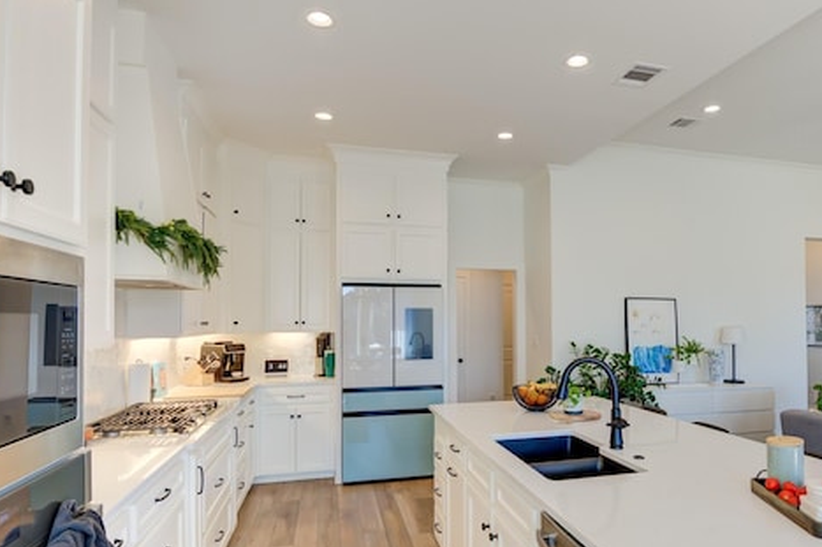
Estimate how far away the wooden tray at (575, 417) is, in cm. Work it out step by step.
Opposite edges: (549, 416), (601, 416)
Actual size ≈ 28.7 cm
Size in pixels = 601 - 549 = 52 px
Focal length ≈ 500 px
Depth = focal length · actual size / size in pixels = 500 · 28.7 / 52 = 276.0 cm
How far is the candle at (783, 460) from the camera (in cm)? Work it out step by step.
Opposite edges: (785, 435), (785, 482)
Actual size ≈ 14.4 cm
Size in pixels = 482 - 435 = 47 px
Depth = focal length · actual size / size in pixels = 500 · 14.4 / 47 = 153.2 cm
